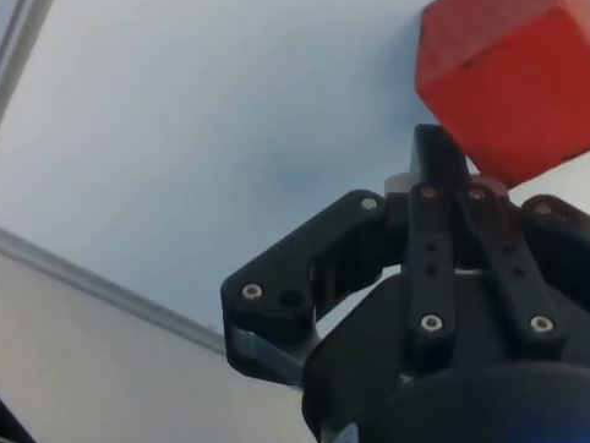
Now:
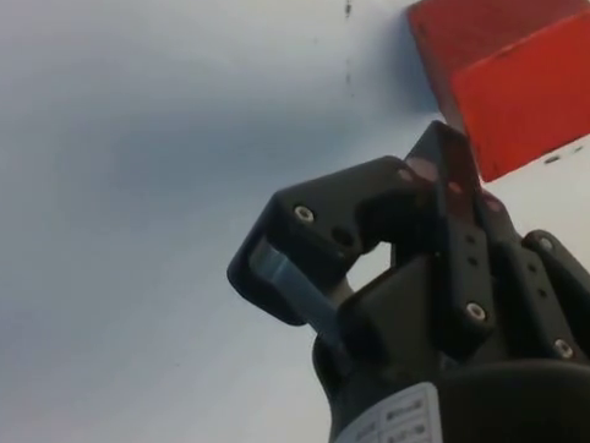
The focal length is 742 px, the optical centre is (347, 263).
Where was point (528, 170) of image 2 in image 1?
out of view
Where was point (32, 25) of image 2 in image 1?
out of view
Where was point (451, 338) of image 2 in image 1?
moved
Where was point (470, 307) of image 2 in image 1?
moved
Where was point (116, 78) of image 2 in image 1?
out of view
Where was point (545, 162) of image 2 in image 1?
out of view
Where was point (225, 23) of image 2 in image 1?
out of view
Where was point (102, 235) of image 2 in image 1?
out of view
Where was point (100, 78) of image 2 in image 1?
out of view
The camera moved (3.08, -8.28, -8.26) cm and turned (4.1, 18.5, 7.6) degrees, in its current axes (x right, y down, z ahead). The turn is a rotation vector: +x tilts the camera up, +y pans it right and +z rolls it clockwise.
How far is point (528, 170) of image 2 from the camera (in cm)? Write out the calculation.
Match in image 1: out of view, so can't triangulate
Depth ≈ 35.3 cm
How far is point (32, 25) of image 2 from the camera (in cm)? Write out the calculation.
Match in image 1: out of view, so can't triangulate
Depth ≈ 25.6 cm
